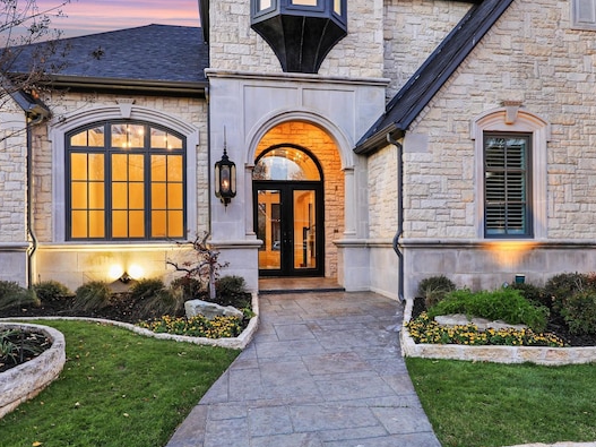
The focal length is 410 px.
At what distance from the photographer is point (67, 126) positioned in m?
8.85

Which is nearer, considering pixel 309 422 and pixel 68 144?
pixel 309 422

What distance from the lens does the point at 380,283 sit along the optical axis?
9209 millimetres

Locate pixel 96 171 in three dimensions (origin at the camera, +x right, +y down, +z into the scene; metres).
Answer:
(-4.53, -1.16, 9.10)

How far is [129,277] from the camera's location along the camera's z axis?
895 cm

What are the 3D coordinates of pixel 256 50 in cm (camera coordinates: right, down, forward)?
(-96, -395, 938)

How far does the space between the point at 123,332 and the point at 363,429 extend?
12.9 feet

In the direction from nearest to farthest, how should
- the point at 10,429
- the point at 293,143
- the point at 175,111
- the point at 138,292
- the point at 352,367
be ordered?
the point at 10,429 → the point at 352,367 → the point at 138,292 → the point at 175,111 → the point at 293,143

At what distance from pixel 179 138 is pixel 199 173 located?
952mm

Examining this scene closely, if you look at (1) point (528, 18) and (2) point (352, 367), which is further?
(1) point (528, 18)

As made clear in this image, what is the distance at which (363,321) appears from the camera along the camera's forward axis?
262 inches

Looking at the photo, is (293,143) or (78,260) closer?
(78,260)

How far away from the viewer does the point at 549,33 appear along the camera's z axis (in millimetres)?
8724

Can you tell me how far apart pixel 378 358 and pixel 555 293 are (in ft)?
13.8

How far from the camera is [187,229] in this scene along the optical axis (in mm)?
9280

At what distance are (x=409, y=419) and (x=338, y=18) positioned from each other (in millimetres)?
8706

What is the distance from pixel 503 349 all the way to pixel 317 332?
8.28ft

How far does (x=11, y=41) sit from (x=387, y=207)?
6.88 metres

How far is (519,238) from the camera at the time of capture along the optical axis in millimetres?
8502

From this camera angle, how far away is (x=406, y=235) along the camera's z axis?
801 cm

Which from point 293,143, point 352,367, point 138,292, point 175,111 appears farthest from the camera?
point 293,143

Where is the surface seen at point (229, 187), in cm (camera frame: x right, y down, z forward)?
(-148, -77, 872)

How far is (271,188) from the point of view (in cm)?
1189
